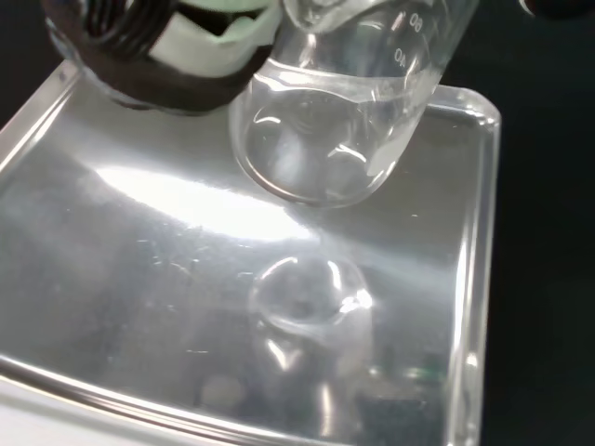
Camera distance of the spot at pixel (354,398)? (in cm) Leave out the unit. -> 16.5
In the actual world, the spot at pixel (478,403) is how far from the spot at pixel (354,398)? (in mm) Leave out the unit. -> 35
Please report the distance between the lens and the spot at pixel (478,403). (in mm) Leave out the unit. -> 165
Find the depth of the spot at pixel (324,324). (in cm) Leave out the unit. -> 18.0
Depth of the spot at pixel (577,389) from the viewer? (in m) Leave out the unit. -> 0.168
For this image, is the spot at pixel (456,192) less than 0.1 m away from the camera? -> No
